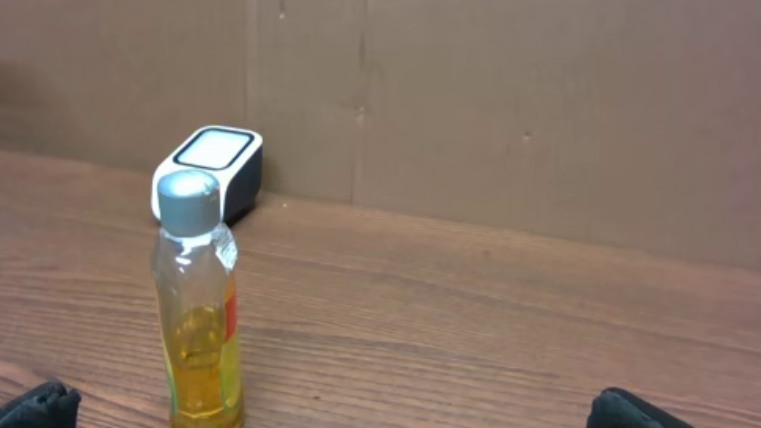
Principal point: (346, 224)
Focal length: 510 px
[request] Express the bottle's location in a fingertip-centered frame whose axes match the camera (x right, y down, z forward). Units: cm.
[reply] (-7.7, -1.9, 16.8)
